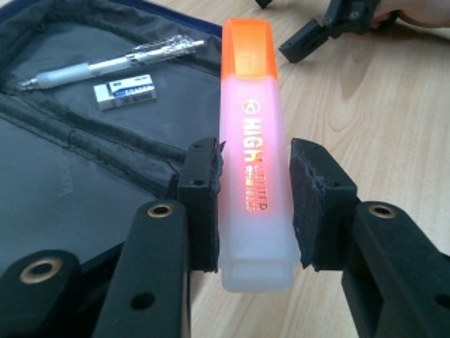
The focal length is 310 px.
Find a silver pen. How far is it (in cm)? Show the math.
Location: (151, 52)
Edges: (17, 87), (197, 41)
Apparent size = √((197 - 17)² + (87 - 41)²) = 186 px
Physical size ≈ 14.6 cm
Distance = focal length · physical size / apparent size = 310 · 14.6 / 186 = 24.3 cm
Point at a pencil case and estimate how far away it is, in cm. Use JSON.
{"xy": [54, 165], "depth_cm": 17.3}
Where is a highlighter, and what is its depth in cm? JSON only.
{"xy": [258, 257], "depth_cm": 9.4}
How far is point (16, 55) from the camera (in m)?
0.25
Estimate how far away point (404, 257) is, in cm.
6.0
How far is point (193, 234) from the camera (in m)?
0.08
